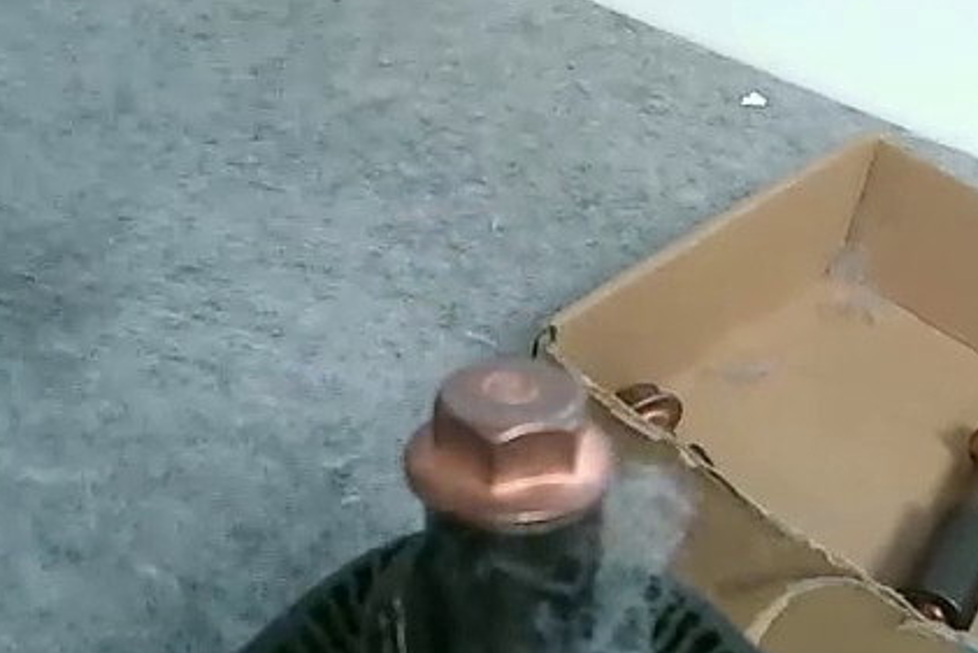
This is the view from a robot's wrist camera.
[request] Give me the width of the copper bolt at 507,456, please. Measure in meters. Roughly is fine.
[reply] 0.02 m.
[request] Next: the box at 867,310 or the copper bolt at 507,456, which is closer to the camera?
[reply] The copper bolt.
